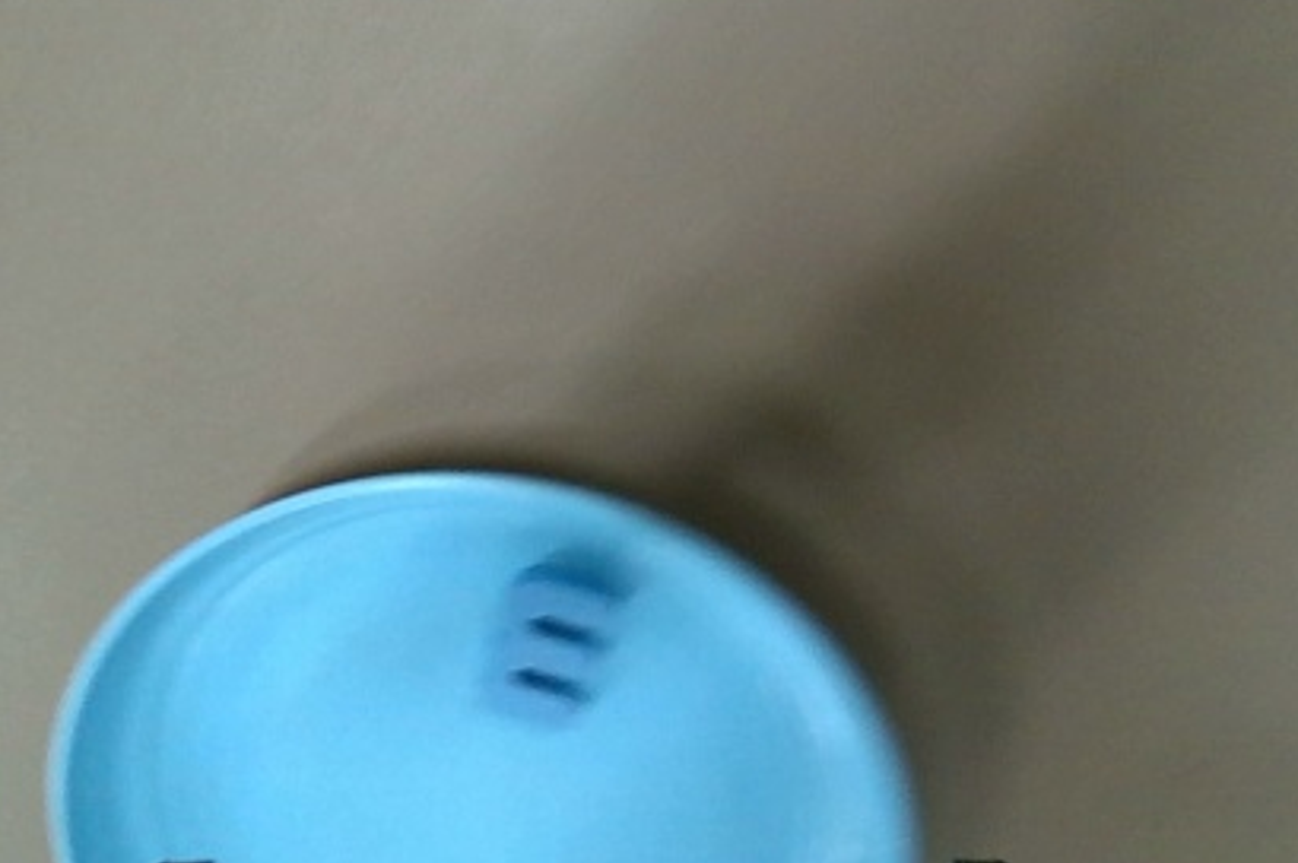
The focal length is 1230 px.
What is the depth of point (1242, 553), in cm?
27.4
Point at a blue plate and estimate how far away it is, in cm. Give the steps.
Position in the image: (541, 791)
Edges: (52, 820), (912, 820)
Apparent size = 912 - 52 = 860 px
Actual size ≈ 19.7 cm
Depth = focal length · actual size / apparent size = 1230 · 19.7 / 860 = 28.2 cm
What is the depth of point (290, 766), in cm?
30.2
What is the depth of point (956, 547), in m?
0.276
